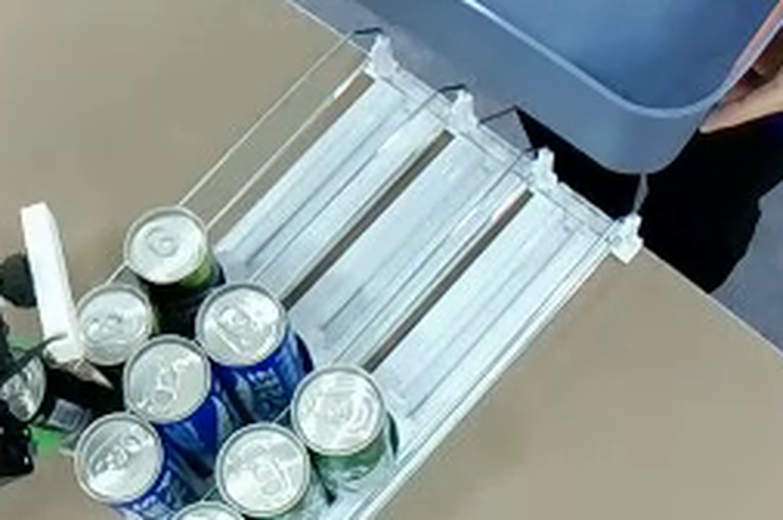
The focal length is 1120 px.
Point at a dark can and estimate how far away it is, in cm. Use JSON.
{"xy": [249, 335], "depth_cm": 62.8}
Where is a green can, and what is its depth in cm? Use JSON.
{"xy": [345, 422], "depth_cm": 60.5}
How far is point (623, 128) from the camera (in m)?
0.497
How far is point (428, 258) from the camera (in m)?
0.771
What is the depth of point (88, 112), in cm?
86.0
